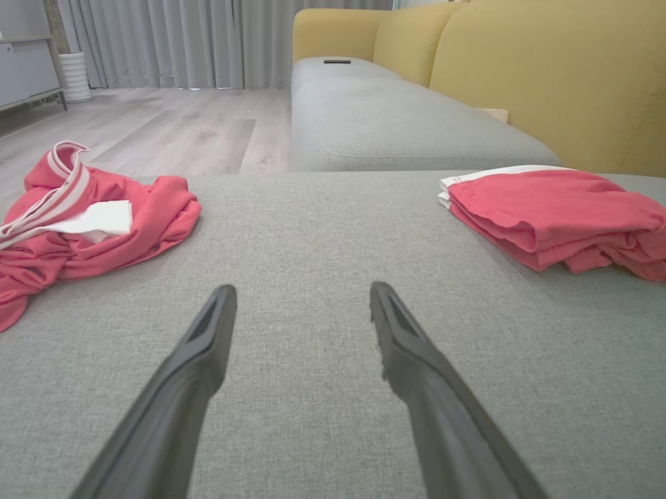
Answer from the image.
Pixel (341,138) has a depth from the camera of 0.76 m.
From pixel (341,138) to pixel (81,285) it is 0.61 m.
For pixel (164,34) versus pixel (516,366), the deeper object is pixel (164,34).
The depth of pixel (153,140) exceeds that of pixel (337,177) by 1.41 m.
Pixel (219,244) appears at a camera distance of 0.31 m.
